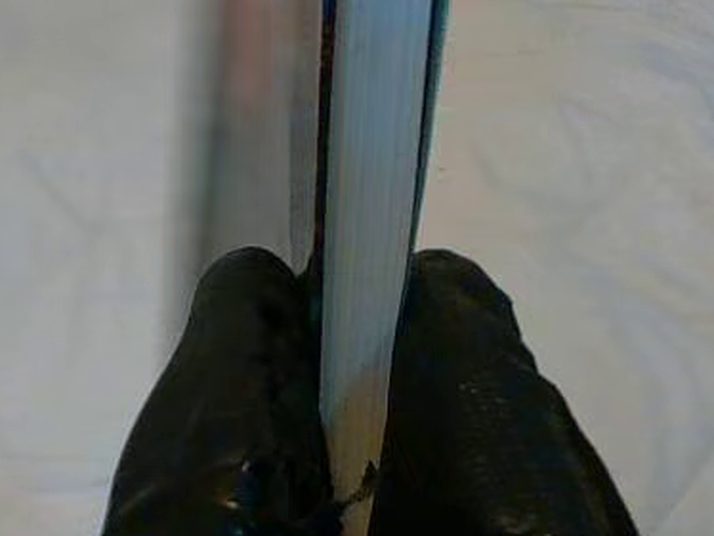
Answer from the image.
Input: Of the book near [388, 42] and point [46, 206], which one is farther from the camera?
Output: Point [46, 206]
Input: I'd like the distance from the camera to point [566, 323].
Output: 347 millimeters
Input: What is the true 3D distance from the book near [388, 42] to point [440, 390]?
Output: 30 millimeters
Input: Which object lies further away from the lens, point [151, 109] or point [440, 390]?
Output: Point [151, 109]
